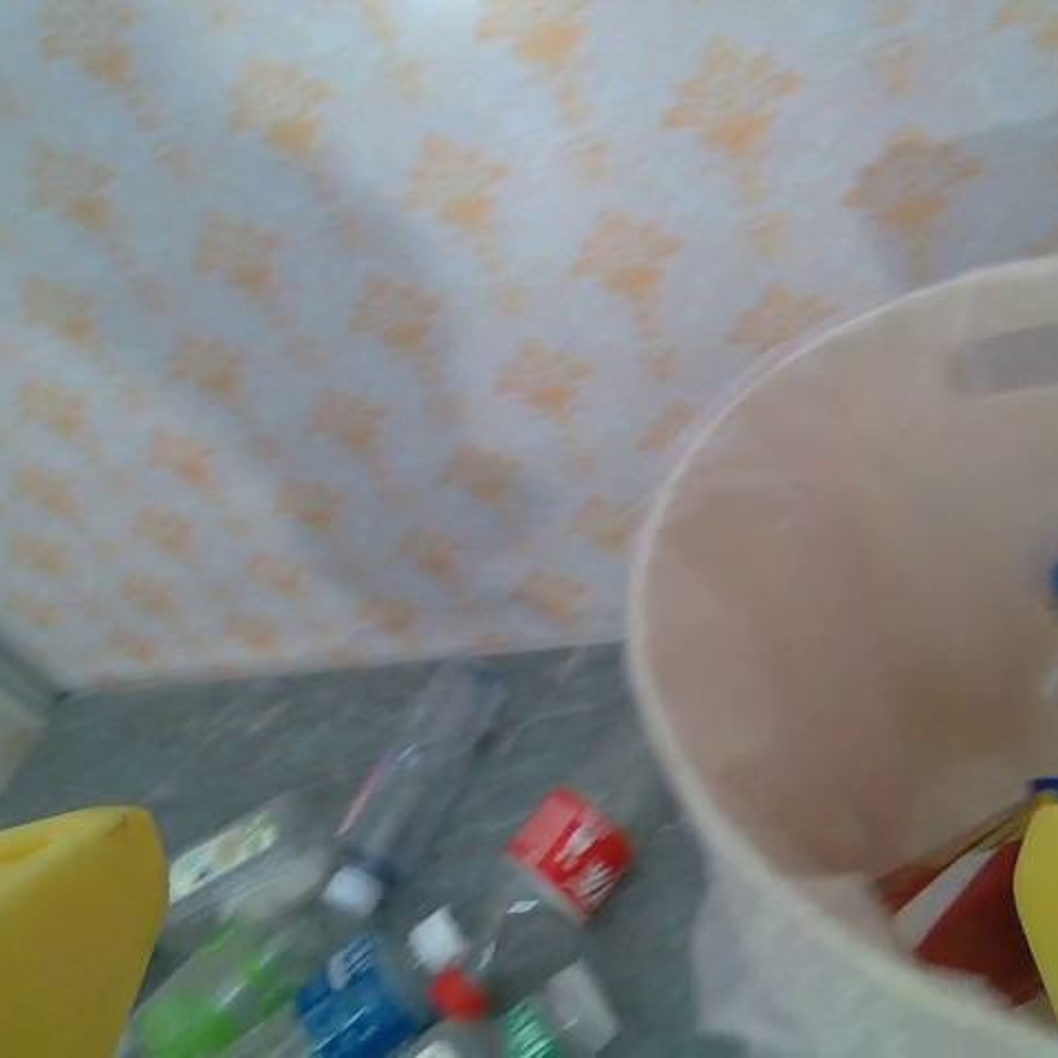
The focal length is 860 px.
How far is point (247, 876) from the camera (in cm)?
54.1
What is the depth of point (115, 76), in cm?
42.8
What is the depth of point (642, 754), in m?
0.57
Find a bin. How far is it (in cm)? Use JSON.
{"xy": [854, 538], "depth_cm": 35.5}
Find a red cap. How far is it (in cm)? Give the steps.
Pixel: (457, 997)
Endpoints: (437, 977), (479, 1019)
Span in the image = sqrt((479 - 437)^2 + (1019 - 977)^2) = 59 px
Actual span: about 3.2 cm
Depth = focal length * actual span / span in the image = 860 * 3.2 / 59 = 46.6 cm
